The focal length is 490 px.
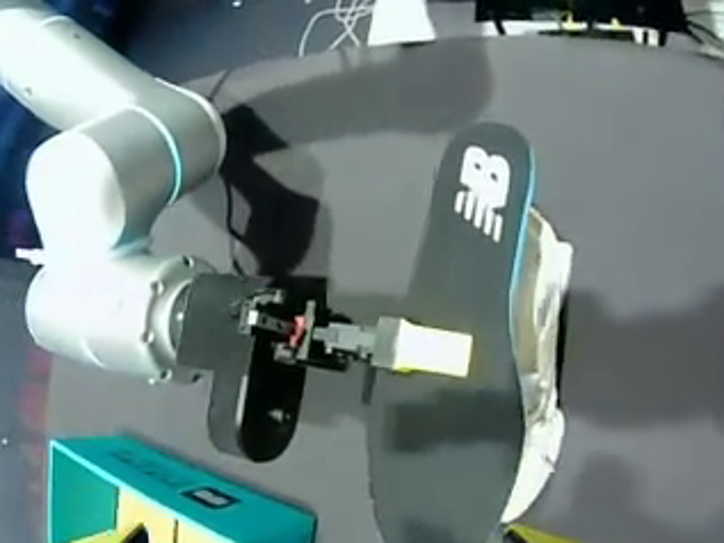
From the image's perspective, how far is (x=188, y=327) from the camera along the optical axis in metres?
0.294

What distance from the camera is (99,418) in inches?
27.63

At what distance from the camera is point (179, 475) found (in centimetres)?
54.0

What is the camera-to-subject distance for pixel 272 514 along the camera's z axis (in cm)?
48.6

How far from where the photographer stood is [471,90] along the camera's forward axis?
546mm

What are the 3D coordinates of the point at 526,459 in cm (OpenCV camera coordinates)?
(14.4, 15.7, 37.6)

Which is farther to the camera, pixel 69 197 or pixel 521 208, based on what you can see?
pixel 69 197

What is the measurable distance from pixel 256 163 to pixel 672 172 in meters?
0.523

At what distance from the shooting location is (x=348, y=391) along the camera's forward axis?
1.739ft

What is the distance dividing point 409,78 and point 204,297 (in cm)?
42.4

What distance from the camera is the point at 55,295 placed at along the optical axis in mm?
346

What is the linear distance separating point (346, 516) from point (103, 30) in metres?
2.816

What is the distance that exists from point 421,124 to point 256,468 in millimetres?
468

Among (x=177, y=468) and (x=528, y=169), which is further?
(x=177, y=468)

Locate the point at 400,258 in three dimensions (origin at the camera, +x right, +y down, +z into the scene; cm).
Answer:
(4.3, -1.4, 53.9)

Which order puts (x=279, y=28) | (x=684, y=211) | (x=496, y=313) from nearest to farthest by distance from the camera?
(x=496, y=313) → (x=684, y=211) → (x=279, y=28)

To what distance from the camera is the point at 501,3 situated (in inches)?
34.73
